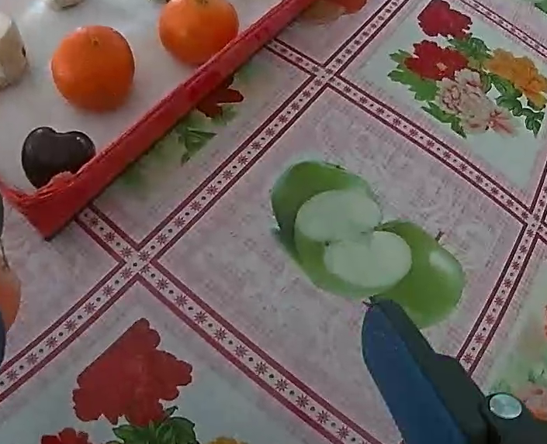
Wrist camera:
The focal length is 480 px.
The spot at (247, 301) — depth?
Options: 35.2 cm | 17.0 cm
17.0 cm
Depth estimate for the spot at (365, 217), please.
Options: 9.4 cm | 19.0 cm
19.0 cm
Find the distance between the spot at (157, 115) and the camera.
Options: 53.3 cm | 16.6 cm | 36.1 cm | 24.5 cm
16.6 cm
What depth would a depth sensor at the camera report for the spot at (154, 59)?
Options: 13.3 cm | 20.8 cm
20.8 cm
